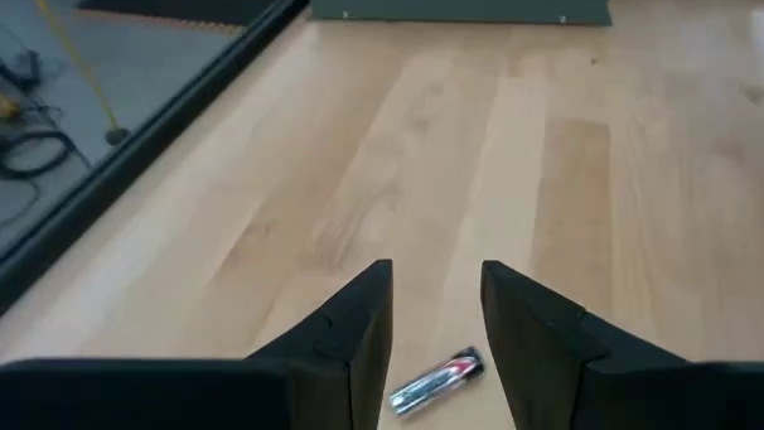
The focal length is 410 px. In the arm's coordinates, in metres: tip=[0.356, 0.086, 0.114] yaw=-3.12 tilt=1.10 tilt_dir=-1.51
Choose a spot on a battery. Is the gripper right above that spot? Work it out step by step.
Battery: pixel (436, 382)
Where the gripper would land: (446, 418)
Gap right in the image ≈ -0.004 m
Gap up in the image ≈ 0.014 m
Image right, in the arm's axes = (cos(yaw), sin(yaw)) = (cos(-3.12), sin(-3.12)) = (-1.000, -0.022)
Image up, in the arm's axes = (-sin(yaw), cos(yaw)) = (0.022, -1.000)
Move = gap right * image right + gap up * image up = -0.004 * (-1.000, -0.022) + 0.014 * (0.022, -1.000) = (0.004, -0.014) m
Target = tip + move = (0.356, 0.086) + (0.004, -0.014) = (0.360, 0.072) m
Distance to move = sqrt(0.004^2 + (-0.014)^2) = 0.015 m
Lined up (within 0.02 m)? 0.015 < 0.02, so yes
